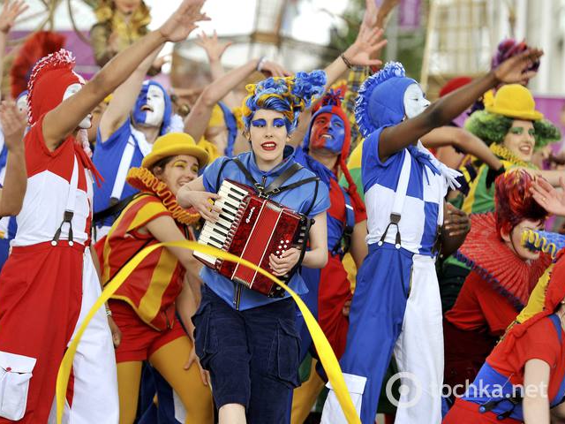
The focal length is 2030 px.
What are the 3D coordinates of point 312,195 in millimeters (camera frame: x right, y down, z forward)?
(151, -83, 10352)

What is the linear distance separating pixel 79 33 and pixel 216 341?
7.38 meters

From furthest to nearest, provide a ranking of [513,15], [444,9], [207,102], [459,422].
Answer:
[444,9]
[513,15]
[207,102]
[459,422]

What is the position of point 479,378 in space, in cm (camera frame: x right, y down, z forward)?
(98, 83, 1005)

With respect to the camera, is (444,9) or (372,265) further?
(444,9)

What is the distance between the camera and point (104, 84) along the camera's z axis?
962 cm

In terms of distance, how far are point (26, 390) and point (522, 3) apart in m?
45.3

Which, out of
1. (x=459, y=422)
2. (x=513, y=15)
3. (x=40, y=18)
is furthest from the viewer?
(x=513, y=15)

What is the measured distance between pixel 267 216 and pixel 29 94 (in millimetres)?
1751

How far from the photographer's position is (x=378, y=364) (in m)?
11.0

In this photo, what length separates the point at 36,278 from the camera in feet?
32.8

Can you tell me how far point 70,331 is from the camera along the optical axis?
1012cm

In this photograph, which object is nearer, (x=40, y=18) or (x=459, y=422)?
(x=459, y=422)

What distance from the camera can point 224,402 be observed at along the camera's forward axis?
9617mm

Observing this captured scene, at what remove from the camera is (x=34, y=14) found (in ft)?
59.2

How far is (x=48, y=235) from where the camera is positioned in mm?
10078

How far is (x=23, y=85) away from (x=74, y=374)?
673 cm

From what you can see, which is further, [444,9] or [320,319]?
[444,9]

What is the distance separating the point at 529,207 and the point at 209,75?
50.3 feet

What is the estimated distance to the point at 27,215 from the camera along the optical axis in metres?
10.1

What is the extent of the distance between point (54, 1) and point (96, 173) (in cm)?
701

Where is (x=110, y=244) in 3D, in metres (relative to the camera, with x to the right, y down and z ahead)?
(-1.01, 0.19, 11.96)

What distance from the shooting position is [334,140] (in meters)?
13.1
